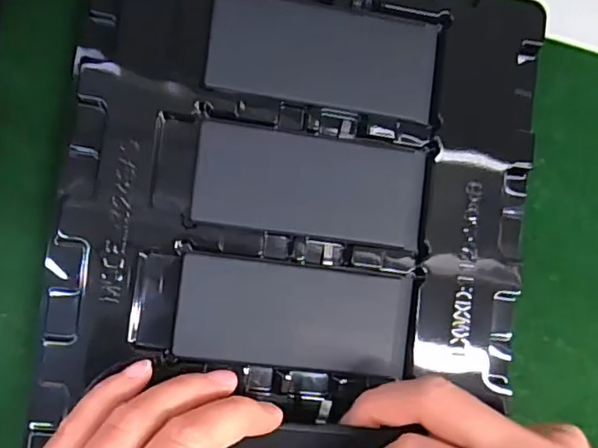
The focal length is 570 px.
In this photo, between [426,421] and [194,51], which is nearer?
[426,421]

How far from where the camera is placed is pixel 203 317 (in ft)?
0.846

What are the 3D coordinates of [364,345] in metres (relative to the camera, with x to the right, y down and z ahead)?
(0.031, 0.058, 0.268)

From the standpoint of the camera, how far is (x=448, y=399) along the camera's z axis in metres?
0.223

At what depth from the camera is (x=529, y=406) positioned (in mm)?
301

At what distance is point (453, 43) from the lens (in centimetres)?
28.8

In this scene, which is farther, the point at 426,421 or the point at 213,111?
the point at 213,111

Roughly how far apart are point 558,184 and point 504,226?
0.176ft

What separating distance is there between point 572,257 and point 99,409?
10.04 inches

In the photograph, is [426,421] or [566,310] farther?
[566,310]

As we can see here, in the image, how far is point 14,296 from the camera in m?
0.255

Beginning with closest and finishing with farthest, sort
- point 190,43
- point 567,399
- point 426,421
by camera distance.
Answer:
point 426,421
point 190,43
point 567,399

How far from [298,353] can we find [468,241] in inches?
3.84

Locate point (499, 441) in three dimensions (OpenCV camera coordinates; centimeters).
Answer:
(7.4, 8.1, 21.0)

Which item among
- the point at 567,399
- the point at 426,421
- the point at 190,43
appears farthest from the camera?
the point at 567,399

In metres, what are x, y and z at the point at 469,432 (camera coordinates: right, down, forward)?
(0.065, 0.080, 0.215)

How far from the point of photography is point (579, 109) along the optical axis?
32.4cm

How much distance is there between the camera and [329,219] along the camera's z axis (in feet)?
0.901

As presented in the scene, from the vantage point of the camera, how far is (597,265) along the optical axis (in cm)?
32.1

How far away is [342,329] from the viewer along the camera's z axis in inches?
10.55

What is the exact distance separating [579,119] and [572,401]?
0.153 meters

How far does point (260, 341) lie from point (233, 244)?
4.7 centimetres

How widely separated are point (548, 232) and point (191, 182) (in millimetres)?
192
